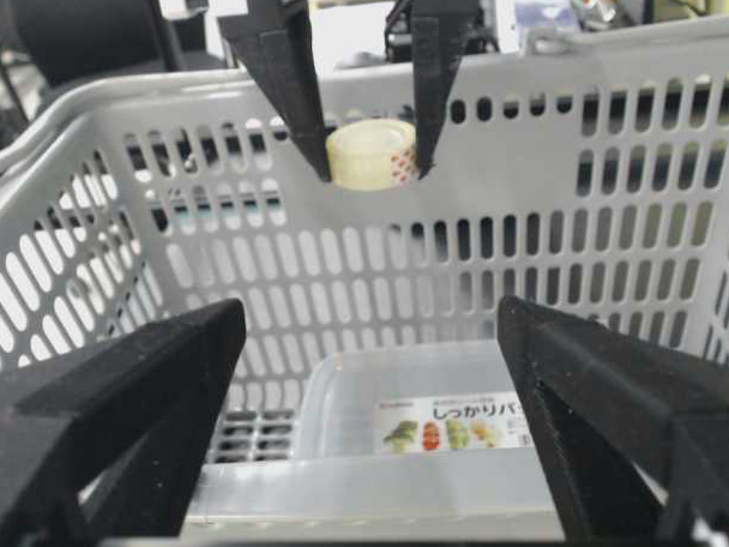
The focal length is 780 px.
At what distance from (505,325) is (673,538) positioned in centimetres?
6.9

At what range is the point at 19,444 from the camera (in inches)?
3.20

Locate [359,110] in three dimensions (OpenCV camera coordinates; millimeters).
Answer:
(-3, -91, 439)

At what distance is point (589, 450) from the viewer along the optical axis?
124mm

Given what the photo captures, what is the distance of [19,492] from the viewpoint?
3.08 inches

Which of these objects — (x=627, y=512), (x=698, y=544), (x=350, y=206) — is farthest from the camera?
(x=350, y=206)

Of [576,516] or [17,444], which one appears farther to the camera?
[576,516]

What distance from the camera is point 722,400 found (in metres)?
0.089

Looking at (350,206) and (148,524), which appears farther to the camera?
(350,206)

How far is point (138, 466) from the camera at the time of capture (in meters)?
0.123

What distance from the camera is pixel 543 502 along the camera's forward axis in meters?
0.208

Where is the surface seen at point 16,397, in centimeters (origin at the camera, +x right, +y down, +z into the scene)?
(-4.2, 1.5, 9.2)

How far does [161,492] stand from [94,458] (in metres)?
0.031

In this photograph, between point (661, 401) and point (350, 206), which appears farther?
point (350, 206)

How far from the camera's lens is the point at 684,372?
0.100m

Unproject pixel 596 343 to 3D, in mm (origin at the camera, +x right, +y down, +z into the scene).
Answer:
(34, 10, 114)

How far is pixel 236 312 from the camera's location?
0.151 metres

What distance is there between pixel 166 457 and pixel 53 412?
0.039m

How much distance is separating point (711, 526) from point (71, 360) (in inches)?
3.23

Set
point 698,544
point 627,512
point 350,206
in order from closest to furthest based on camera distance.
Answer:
point 698,544 → point 627,512 → point 350,206

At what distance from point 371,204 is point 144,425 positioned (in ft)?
1.219

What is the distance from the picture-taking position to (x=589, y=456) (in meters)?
0.123
